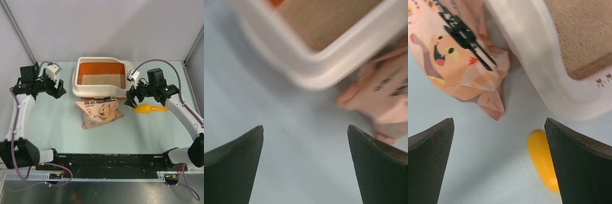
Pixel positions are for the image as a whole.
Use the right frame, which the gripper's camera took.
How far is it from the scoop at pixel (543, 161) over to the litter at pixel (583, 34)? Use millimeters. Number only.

267

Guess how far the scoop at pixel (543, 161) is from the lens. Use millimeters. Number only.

309

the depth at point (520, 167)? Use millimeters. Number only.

334

